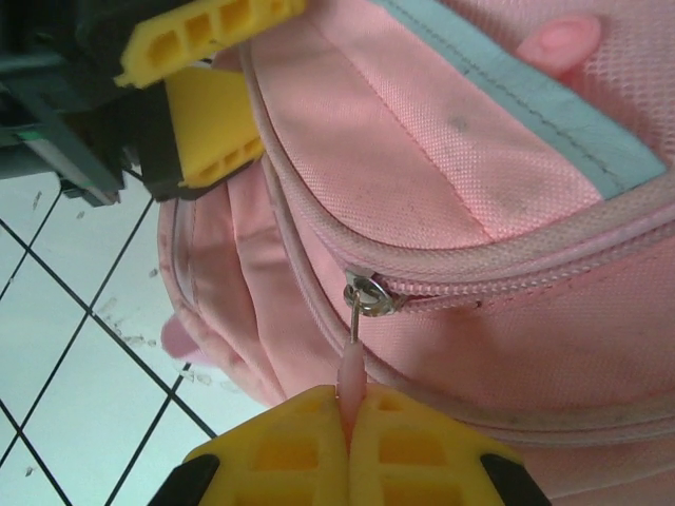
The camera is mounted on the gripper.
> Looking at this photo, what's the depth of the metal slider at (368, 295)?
I'd say 106 millimeters.
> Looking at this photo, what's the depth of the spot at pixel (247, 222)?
I'd say 197 millimeters.
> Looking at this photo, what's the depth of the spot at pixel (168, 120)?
I'd say 172 millimeters.
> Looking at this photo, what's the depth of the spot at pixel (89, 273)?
I'd say 305 millimeters.
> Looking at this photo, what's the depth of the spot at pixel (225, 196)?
I'd say 204 millimeters.
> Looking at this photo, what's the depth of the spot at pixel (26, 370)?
I'd say 308 millimeters.
